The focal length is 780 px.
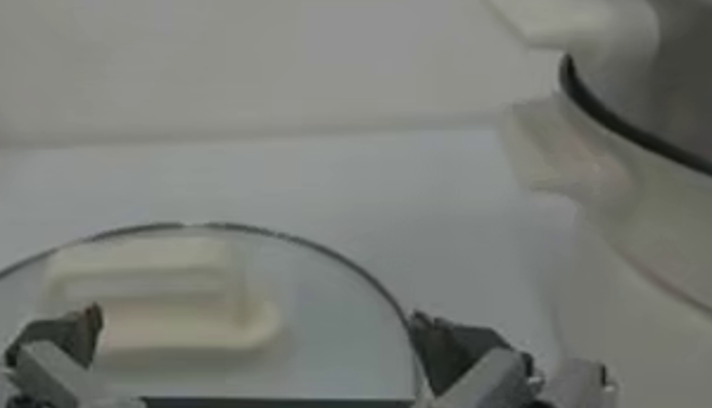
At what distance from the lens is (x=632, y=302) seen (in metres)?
0.34

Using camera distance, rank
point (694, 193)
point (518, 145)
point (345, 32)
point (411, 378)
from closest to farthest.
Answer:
point (694, 193) < point (518, 145) < point (411, 378) < point (345, 32)

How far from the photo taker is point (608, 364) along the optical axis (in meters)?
0.37

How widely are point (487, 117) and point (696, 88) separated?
0.44 metres

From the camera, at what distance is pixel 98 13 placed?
643 millimetres

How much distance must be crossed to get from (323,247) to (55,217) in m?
0.21

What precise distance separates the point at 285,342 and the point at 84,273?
0.13 metres

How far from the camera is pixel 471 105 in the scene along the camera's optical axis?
0.71 metres

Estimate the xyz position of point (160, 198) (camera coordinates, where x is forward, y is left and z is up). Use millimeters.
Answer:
(595, 153, 5)

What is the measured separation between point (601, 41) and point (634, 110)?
33 millimetres

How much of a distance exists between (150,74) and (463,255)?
326 millimetres

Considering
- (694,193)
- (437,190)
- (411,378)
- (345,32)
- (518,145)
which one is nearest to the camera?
(694,193)

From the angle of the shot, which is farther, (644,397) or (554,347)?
(554,347)

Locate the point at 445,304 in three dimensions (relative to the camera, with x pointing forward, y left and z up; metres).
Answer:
(0.476, -0.049, -0.057)

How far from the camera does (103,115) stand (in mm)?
685

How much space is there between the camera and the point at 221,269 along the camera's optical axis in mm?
372

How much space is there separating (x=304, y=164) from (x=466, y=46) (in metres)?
0.18

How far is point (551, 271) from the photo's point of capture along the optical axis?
1.660 feet

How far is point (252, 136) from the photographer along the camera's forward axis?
69.6cm

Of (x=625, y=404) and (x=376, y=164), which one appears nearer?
(x=625, y=404)

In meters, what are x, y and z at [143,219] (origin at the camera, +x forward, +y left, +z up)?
(0.565, 0.158, -0.011)

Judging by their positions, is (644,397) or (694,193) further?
(644,397)

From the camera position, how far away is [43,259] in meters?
0.51
